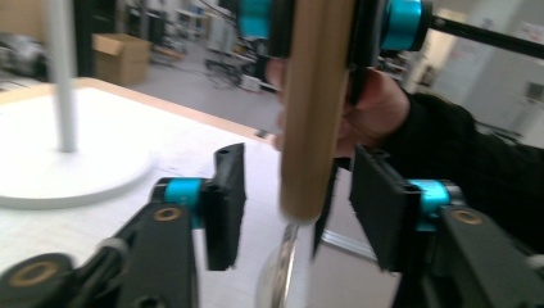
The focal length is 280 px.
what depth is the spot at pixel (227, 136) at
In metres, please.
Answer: 0.538 metres
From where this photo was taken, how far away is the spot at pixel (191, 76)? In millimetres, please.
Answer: 3386 millimetres
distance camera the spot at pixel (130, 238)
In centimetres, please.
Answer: 6.4 centimetres
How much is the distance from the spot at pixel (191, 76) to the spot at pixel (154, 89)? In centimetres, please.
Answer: 80.5 centimetres
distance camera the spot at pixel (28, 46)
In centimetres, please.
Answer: 202.2 centimetres
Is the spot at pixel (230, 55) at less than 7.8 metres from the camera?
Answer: Yes
